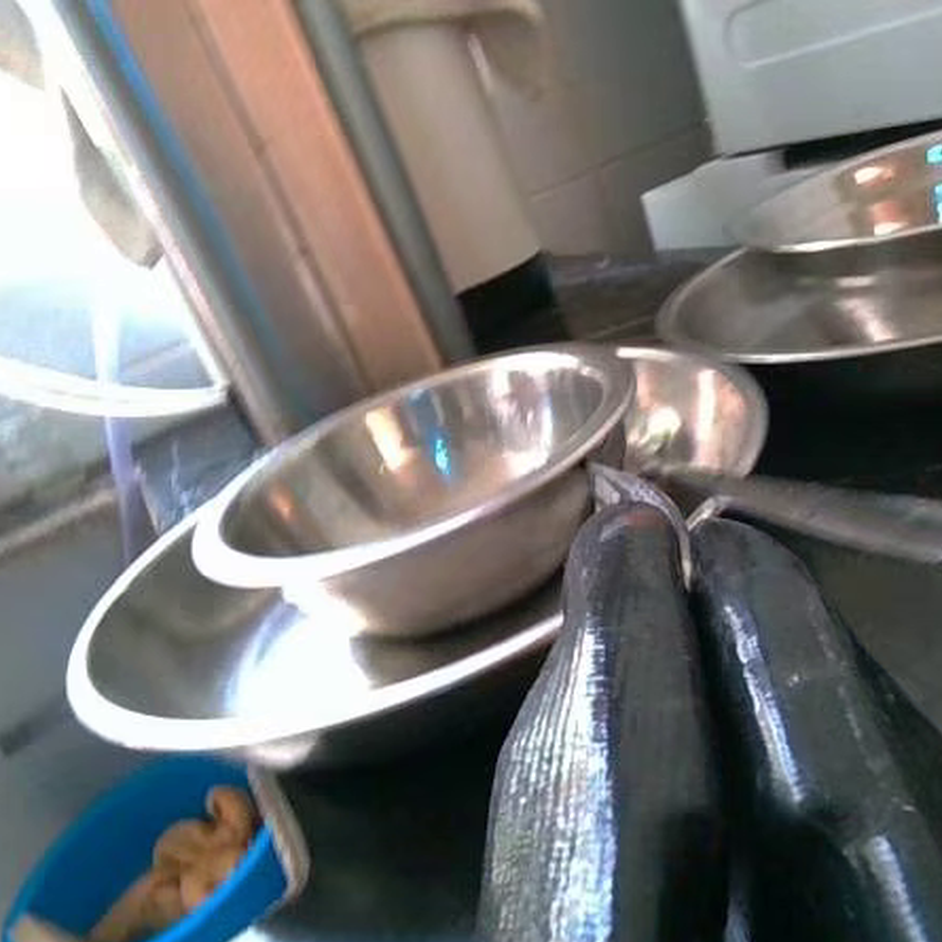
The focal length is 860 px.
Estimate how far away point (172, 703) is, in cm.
20.7
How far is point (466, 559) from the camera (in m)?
0.182
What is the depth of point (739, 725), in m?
0.064
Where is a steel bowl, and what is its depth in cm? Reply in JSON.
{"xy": [409, 555], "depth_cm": 17.5}
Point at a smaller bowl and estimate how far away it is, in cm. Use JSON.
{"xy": [104, 852], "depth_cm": 52.1}
